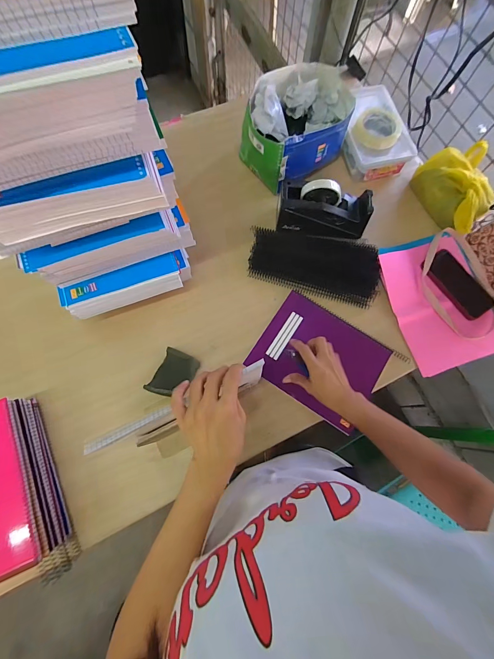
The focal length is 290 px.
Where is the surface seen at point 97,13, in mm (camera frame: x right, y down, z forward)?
(-103, -216, 201)

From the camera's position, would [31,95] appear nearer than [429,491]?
Yes

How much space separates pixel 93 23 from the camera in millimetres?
204

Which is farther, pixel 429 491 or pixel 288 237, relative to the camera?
pixel 288 237

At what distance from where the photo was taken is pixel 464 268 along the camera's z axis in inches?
27.36

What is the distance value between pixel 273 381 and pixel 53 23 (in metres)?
0.546

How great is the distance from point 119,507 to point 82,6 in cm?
66.0

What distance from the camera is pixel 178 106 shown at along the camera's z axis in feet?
6.565

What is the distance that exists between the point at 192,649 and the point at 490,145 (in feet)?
3.197

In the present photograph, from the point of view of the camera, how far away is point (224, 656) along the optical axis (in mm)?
184

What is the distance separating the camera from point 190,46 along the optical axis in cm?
205.6

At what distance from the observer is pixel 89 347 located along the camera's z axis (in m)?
0.636

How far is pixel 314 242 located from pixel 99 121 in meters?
0.526

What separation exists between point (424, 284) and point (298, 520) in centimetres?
62.7

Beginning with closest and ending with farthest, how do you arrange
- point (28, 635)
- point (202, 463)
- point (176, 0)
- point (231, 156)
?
point (202, 463)
point (231, 156)
point (28, 635)
point (176, 0)

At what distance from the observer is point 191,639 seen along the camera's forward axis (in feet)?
0.646

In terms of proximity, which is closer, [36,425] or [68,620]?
[36,425]

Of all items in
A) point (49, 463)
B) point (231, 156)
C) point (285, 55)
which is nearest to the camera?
point (49, 463)

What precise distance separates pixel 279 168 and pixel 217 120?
0.234 m

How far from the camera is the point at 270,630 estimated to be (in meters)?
0.191

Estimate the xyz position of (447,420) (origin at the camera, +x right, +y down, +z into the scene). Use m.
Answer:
(0.767, 0.349, 1.122)

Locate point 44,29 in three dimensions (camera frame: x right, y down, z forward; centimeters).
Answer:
(-13.6, -20.2, 19.8)

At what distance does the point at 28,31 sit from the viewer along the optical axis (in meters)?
0.196
